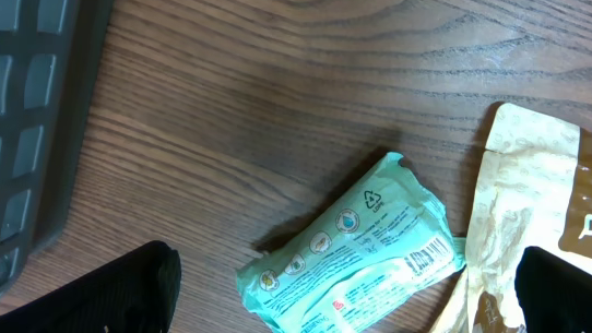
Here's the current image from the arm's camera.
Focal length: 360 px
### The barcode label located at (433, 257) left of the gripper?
no

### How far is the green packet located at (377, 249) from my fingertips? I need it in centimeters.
10.3 centimeters

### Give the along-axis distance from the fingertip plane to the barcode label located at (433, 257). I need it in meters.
0.077 meters

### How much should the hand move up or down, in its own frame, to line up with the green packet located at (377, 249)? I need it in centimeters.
6.8 centimeters down

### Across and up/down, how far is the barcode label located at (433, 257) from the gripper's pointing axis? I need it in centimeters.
5.0 centimeters to the right and 7.4 centimeters down

